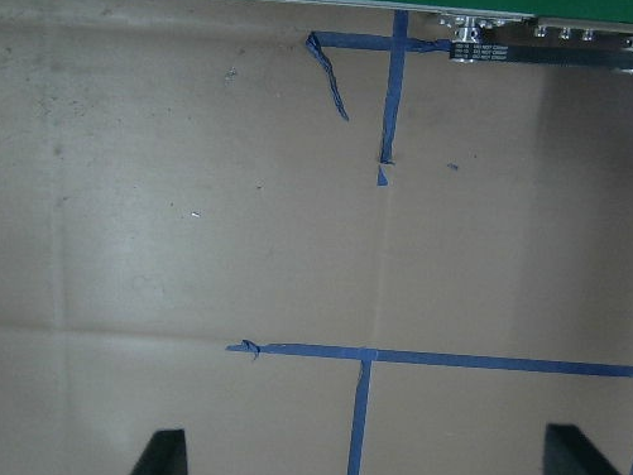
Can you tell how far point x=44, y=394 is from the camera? 49.1 cm.
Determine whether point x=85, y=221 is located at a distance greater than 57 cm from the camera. Nope.
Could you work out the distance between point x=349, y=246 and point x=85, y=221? 20.4 cm.
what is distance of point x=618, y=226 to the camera 44.9 cm.
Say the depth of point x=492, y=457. 50.1 cm.
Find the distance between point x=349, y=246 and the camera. 45.5 cm.
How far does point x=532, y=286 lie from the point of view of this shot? 46.2 cm.
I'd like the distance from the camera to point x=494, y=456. 50.1 cm.
